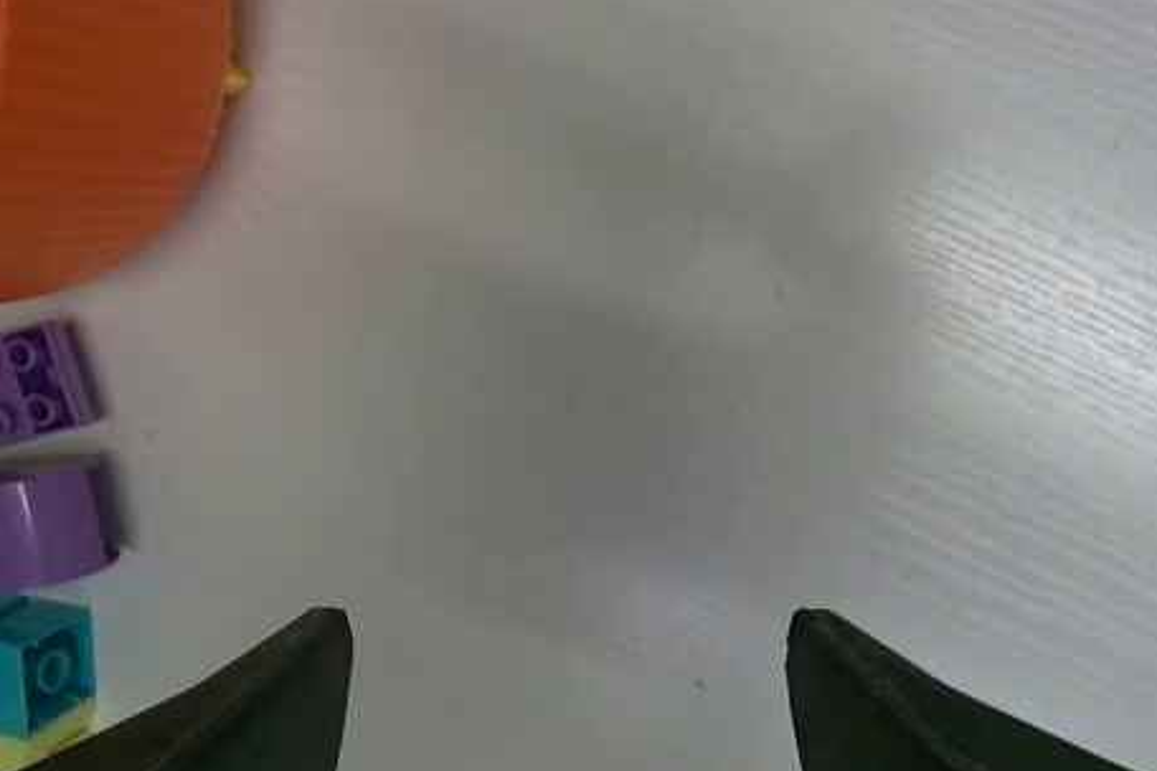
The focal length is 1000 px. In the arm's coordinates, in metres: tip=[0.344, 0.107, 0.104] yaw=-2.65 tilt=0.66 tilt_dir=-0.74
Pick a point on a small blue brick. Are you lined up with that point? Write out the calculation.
Small blue brick: pixel (34, 665)
Spot straight below the gripper: (686, 464)
Offset right in the image ≈ -0.195 m
Offset up in the image ≈ -0.067 m
Image right, in the arm's axes = (cos(yaw), sin(yaw)) = (cos(-2.65), sin(-2.65)) = (-0.882, -0.472)
Image up, in the arm's axes = (-sin(yaw), cos(yaw)) = (0.472, -0.882)
Move = offset right × image right + offset up × image up = -0.195 × (-0.882, -0.472) + (-0.067) × (0.472, -0.882) = (0.140, 0.151) m
Goal = tip + move = (0.344, 0.107) + (0.140, 0.151) = (0.484, 0.258) m
Distance to move = √(0.140² + 0.151²) = 0.206 m
Lined up (within 0.02 m)? 0.206 ≥ 0.02, so no
